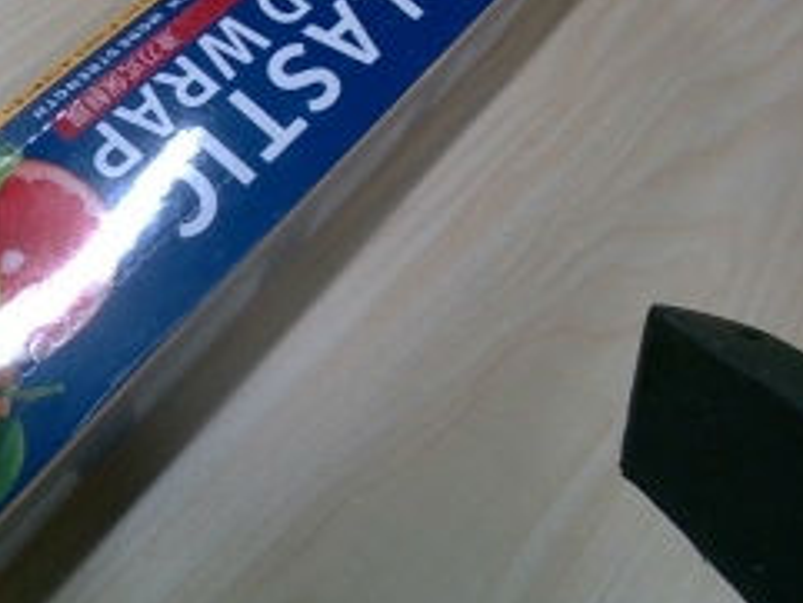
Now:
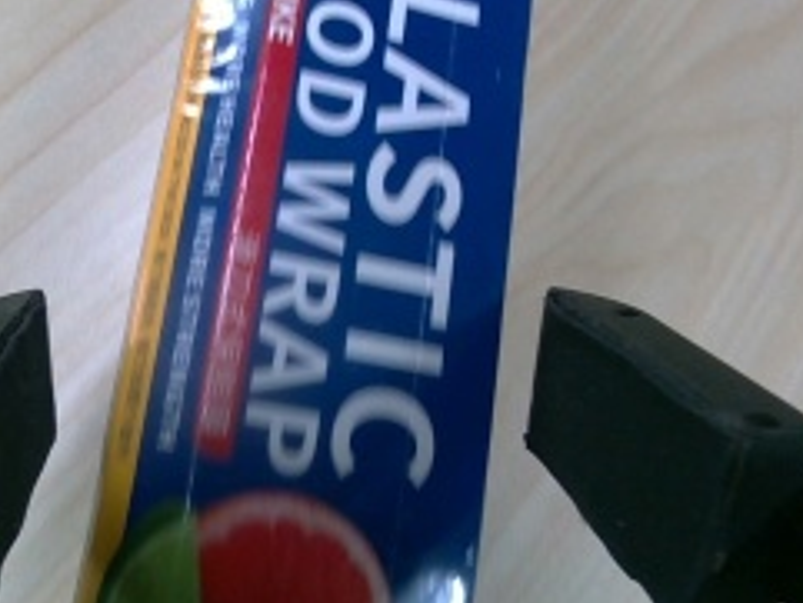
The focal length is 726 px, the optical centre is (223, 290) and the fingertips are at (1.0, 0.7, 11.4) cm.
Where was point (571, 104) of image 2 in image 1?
[550, 199]
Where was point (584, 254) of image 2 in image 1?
[568, 322]
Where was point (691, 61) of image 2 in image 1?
[649, 171]
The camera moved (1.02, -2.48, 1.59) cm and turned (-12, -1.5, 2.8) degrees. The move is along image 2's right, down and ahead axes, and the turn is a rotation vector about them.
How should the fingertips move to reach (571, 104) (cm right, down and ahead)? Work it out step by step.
In image 1: (550, 199)
Lens distortion: small
Without the rotation = (550, 199) rotated by (12, 1.5, -2.8) degrees = (582, 18)
Shift in y = 18 - 104 = -86 px
Pixels from centre = 18 - 290 = -272 px
Depth = (focal length * move down - pixels from centre * move ahead) / shift = (726 * (-2.48) - (-272) * 1.59) / (-86) = (-1800.48 - (-432.48)) / (-86) = -1368 / (-86) = 15.9 cm
Right of the camera = (x - centre x) * depth / focal length = (571 - 223) * 15.9 / 726 = 7.6 cm
Down from the camera = (y - centre y) * depth / focal length = (104 - 290) * 15.9 / 726 = -4.1 cm
Offset = (right, down, depth) - fingertips = (7.6, -4.1, 15.9) - (1.0, 0.7, 11.4) = (6.6, -4.8, 4.5) cm
Between the fingers? no
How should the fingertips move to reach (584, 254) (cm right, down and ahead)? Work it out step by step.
In image 1: (568, 322)
Lens distortion: small
Without the rotation = (568, 322) rotated by (12, 1.5, -2.8) degrees = (595, 150)
Shift in y = 150 - 254 = -104 px
Pixels from centre = 150 - 290 = -140 px
Depth = (focal length * move down - pixels from centre * move ahead) / shift = (726 * (-2.48) - (-140) * 1.59) / (-104) = (-1800.48 - (-222.6)) / (-104) = -1577.88 / (-104) = 15.2 cm
Right of the camera = (x - centre x) * depth / focal length = (584 - 223) * 15.2 / 726 = 7.6 cm
Down from the camera = (y - centre y) * depth / focal length = (254 - 290) * 15.2 / 726 = -0.8 cm
Offset = (right, down, depth) - fingertips = (7.6, -0.8, 15.2) - (1.0, 0.7, 11.4) = (6.6, -1.5, 3.8) cm
Between the fingers? no
